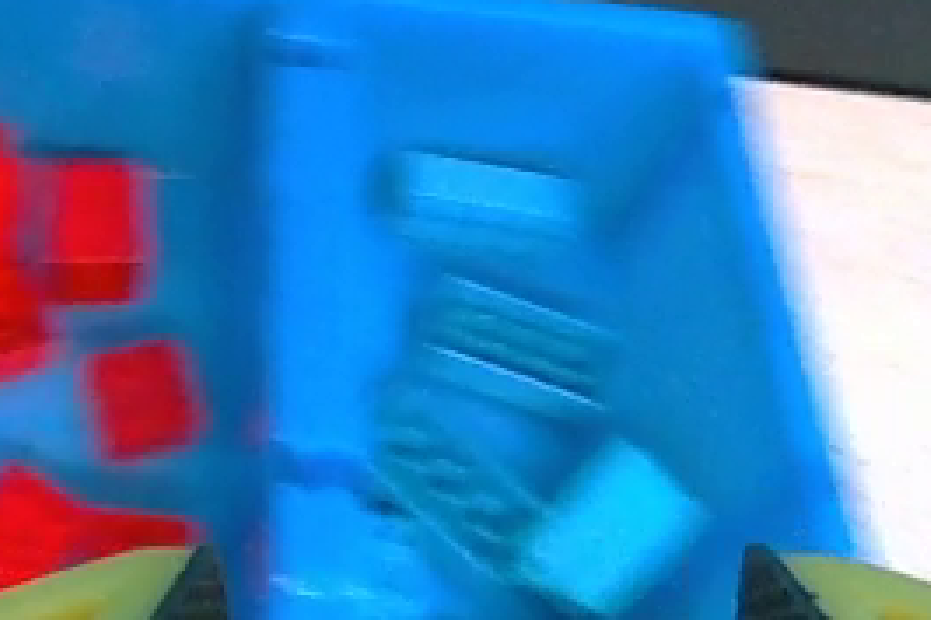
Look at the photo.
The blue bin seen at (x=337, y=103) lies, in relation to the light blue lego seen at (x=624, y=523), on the left side of it in the image.
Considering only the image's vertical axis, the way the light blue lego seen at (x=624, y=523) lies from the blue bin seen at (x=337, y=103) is down.
